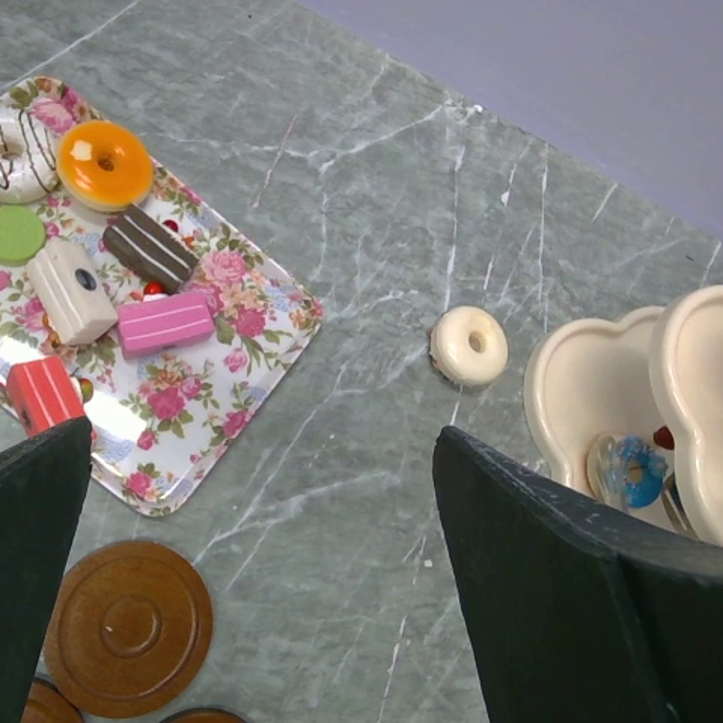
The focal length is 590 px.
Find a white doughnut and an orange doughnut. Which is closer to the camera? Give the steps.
White doughnut: pixel (469, 342), depth ≈ 49.3 cm
Orange doughnut: pixel (103, 161), depth ≈ 43.3 cm
Comparison: 43.3 < 49.3
Closer: orange doughnut
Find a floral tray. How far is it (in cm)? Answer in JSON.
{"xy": [167, 413], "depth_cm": 43.4}
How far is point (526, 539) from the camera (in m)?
0.09
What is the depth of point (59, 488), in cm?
12.9
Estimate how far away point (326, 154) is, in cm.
52.9
